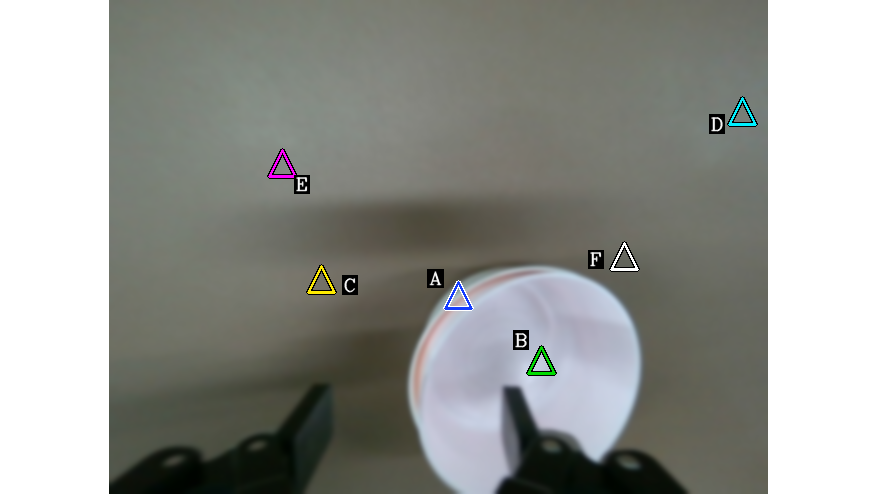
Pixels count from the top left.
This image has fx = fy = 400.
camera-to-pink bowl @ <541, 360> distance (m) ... 0.242
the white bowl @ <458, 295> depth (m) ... 0.202
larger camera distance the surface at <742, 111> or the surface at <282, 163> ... surface at <742, 111>
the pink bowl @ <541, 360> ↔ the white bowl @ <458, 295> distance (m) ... 0.079
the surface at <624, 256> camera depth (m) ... 0.248
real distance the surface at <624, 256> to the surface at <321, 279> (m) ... 0.183
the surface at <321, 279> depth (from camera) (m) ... 0.221
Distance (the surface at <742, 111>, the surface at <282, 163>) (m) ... 0.272
